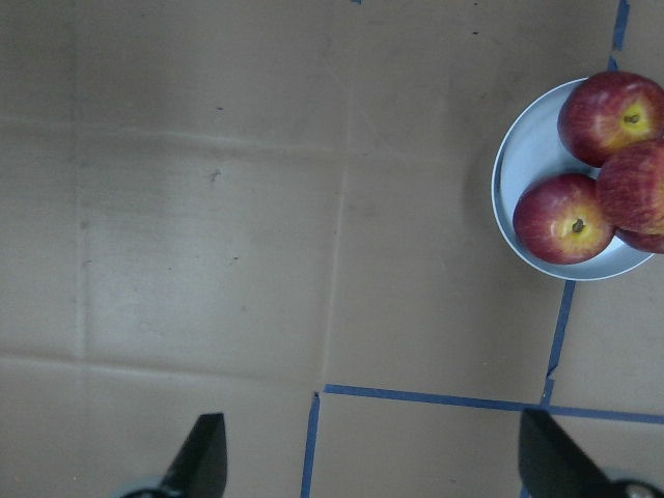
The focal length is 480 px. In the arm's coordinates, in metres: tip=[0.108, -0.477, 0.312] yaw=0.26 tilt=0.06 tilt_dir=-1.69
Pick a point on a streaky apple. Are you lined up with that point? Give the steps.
Streaky apple: pixel (561, 225)
Where the gripper would land: (354, 262)
Error right in the image ~ 0.169 m
Error up in the image ~ 0.042 m
Image right, in the arm's axes = (cos(yaw), sin(yaw)) = (cos(0.26), sin(0.26)) = (0.966, 0.257)
Image up, in the arm's axes = (-sin(yaw), cos(yaw)) = (-0.257, 0.966)
Move = error right * image right + error up * image up = 0.169 * (0.966, 0.257) + 0.042 * (-0.257, 0.966) = (0.152, 0.084) m
New position = tip + move = (0.108, -0.477) + (0.152, 0.084) = (0.260, -0.393) m
Length of the move = sqrt(0.152**2 + 0.084**2) = 0.174 m
Lined up (within 0.02 m)? 0.174 >= 0.02, so no
